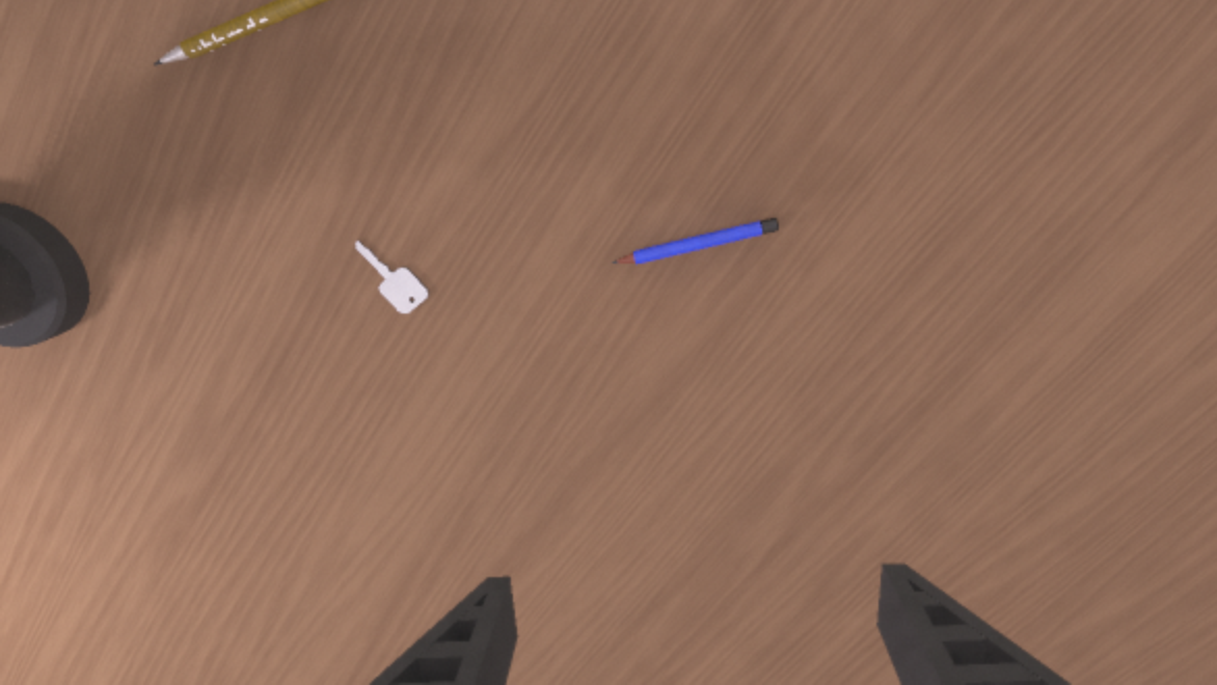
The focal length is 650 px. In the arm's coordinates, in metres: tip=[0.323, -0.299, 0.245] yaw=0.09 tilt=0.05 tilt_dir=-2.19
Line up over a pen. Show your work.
Pen: pixel (700, 241)
Where the gripper would land: (685, 251)
Gap right in the picture ~ 0.009 m
Gap up in the picture ~ 0.008 m
Picture right, in the arm's axes = (cos(yaw), sin(yaw)) = (cos(0.09), sin(0.09)) = (0.996, 0.090)
Picture up, in the arm's axes = (-sin(yaw), cos(yaw)) = (-0.090, 0.996)
Move = gap right * picture right + gap up * picture up = 0.009 * (0.996, 0.090) + 0.008 * (-0.090, 0.996) = (0.008, 0.009) m
Target = tip + move = (0.323, -0.299) + (0.008, 0.009) = (0.331, -0.290) m
Length of the move = sqrt(0.008**2 + 0.009**2) = 0.012 m
Lined up already (within 0.02 m)? 0.012 < 0.02, so yes
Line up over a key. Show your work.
Key: pixel (397, 283)
Where the gripper would land: (685, 251)
Gap right in the picture ~ -0.181 m
Gap up in the picture ~ -0.015 m
Picture right, in the arm's axes = (cos(yaw), sin(yaw)) = (cos(0.09), sin(0.09)) = (0.996, 0.090)
Picture up, in the arm's axes = (-sin(yaw), cos(yaw)) = (-0.090, 0.996)
Move = gap right * picture right + gap up * picture up = -0.181 * (0.996, 0.090) + (-0.015) * (-0.090, 0.996) = (-0.179, -0.031) m
Target = tip + move = (0.323, -0.299) + (-0.179, -0.031) = (0.144, -0.330) m
Length of the move = sqrt((-0.179)**2 + (-0.031)**2) = 0.182 m
Lined up already (within 0.02 m)? 0.182 >= 0.02, so no
